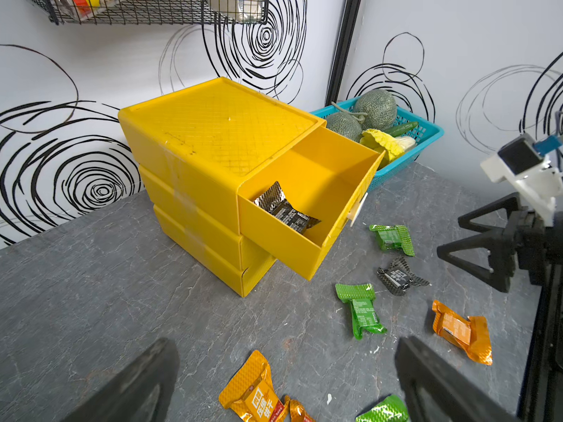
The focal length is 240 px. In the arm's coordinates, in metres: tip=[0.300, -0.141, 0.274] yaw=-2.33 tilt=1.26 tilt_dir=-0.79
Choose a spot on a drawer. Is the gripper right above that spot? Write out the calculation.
Drawer: at (324, 172)
Going straight down, the gripper lands: below the image
Offset right in the image: about 0.072 m
Offset up in the image: about 0.279 m
Image right, in the arm's axes = (cos(yaw), sin(yaw)) = (cos(-2.33), sin(-2.33)) = (-0.688, -0.725)
Image up, in the arm's axes = (-sin(yaw), cos(yaw)) = (0.725, -0.688)
Move = offset right * image right + offset up * image up = 0.072 * (-0.688, -0.725) + 0.279 * (0.725, -0.688) = (0.153, -0.244) m
New position = tip + move = (0.300, -0.141) + (0.153, -0.244) = (0.453, -0.385) m
Length of the move = sqrt(0.153^2 + (-0.244)^2) = 0.288 m
Lined up (within 0.02 m)? 0.288 >= 0.02, so no
